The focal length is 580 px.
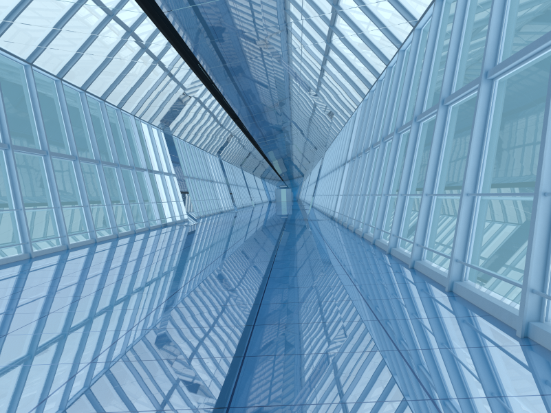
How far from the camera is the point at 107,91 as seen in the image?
1765 centimetres

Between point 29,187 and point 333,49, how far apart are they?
24376 millimetres

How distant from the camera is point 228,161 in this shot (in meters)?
57.0

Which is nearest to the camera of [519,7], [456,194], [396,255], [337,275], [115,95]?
[456,194]

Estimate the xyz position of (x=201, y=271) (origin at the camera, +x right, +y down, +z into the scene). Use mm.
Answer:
(-1062, 869, 9164)

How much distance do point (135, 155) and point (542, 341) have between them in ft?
122

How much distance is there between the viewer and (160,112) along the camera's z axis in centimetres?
2146

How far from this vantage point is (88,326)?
5.55 m

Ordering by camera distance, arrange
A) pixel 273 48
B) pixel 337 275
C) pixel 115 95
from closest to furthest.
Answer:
1. pixel 337 275
2. pixel 273 48
3. pixel 115 95

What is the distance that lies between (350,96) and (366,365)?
17.6m

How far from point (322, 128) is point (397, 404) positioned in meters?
27.4

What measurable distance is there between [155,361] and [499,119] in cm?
2480

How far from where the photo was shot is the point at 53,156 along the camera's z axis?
15063 mm

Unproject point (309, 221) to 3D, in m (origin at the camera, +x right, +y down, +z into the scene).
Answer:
(1.31, 0.52, 23.97)

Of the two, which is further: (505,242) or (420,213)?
(505,242)

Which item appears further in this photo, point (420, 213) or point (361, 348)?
point (420, 213)

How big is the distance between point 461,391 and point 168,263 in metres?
7.53

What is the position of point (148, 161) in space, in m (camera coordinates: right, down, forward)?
(-8.81, -3.07, 41.78)

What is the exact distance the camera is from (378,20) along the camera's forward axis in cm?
1098

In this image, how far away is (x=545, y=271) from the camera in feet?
14.6

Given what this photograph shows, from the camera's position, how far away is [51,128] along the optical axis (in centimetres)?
3368

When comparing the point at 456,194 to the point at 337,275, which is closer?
the point at 456,194

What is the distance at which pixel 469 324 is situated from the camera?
16.2ft
